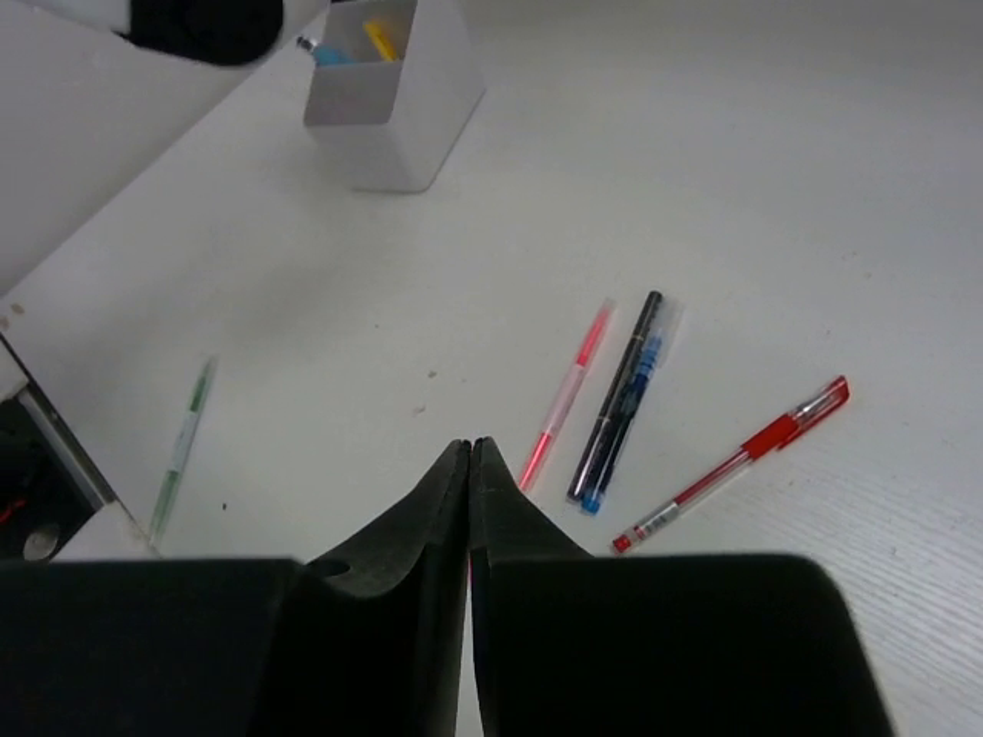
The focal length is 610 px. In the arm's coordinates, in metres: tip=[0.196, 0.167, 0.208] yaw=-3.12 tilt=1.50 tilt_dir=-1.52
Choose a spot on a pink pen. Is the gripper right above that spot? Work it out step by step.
Pink pen: at (565, 396)
Spot straight below the gripper: (602, 627)
Gap right in the picture ≈ -0.006 m
Gap up in the picture ≈ 0.131 m
Picture right, in the arm's axes = (cos(yaw), sin(yaw)) = (cos(-3.12), sin(-3.12)) = (-1.000, -0.022)
Picture up, in the arm's axes = (-sin(yaw), cos(yaw)) = (0.022, -1.000)
Move = gap right × picture right + gap up × picture up = -0.006 × (-1.000, -0.022) + 0.131 × (0.022, -1.000) = (0.009, -0.131) m
Goal = tip + move = (0.196, 0.167) + (0.009, -0.131) = (0.205, 0.036) m
Distance to move = √(0.009² + (-0.131)²) = 0.131 m
Lined up (within 0.02 m)? 0.131 ≥ 0.02, so no
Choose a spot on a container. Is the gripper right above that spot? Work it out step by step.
Container: at (393, 129)
Spot straight below the gripper: (602, 627)
Gap right in the picture ≈ -0.108 m
Gap up in the picture ≈ 0.349 m
Picture right, in the arm's axes = (cos(yaw), sin(yaw)) = (cos(-3.12), sin(-3.12)) = (-1.000, -0.022)
Picture up, in the arm's axes = (-sin(yaw), cos(yaw)) = (0.022, -1.000)
Move = gap right × picture right + gap up × picture up = -0.108 × (-1.000, -0.022) + 0.349 × (0.022, -1.000) = (0.116, -0.347) m
Goal = tip + move = (0.196, 0.167) + (0.116, -0.347) = (0.312, -0.180) m
Distance to move = √(0.116² + (-0.347)²) = 0.366 m
Lined up (within 0.02 m)? 0.366 ≥ 0.02, so no
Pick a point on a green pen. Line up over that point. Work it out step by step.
Green pen: at (183, 444)
Spot straight below the gripper: (602, 627)
Gap right in the picture ≈ -0.299 m
Gap up in the picture ≈ 0.150 m
Picture right, in the arm's axes = (cos(yaw), sin(yaw)) = (cos(-3.12), sin(-3.12)) = (-1.000, -0.022)
Picture up, in the arm's axes = (-sin(yaw), cos(yaw)) = (0.022, -1.000)
Move = gap right × picture right + gap up × picture up = -0.299 × (-1.000, -0.022) + 0.150 × (0.022, -1.000) = (0.302, -0.143) m
Goal = tip + move = (0.196, 0.167) + (0.302, -0.143) = (0.498, 0.024) m
Distance to move = √(0.302² + (-0.143)²) = 0.334 m
Already lined up (within 0.02 m)? 0.334 ≥ 0.02, so no
